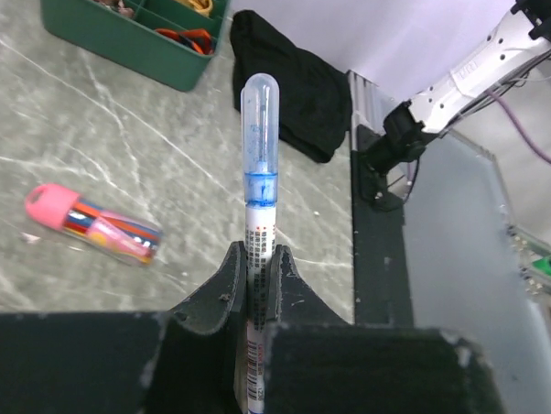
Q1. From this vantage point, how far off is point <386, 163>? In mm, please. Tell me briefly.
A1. The range from the camera to point <386, 163> is 671 mm.

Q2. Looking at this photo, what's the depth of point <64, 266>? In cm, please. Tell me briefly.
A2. The distance between the lens and point <64, 266> is 36.6 cm.

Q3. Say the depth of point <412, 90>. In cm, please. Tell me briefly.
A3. Point <412, 90> sits 91.4 cm from the camera.

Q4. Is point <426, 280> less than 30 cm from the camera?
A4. No

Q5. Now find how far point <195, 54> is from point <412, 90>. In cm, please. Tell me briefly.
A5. The real-world distance between point <412, 90> and point <195, 54> is approximately 63.0 cm.

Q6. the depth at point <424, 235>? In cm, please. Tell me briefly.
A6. Measured from the camera, point <424, 235> is 70.4 cm away.

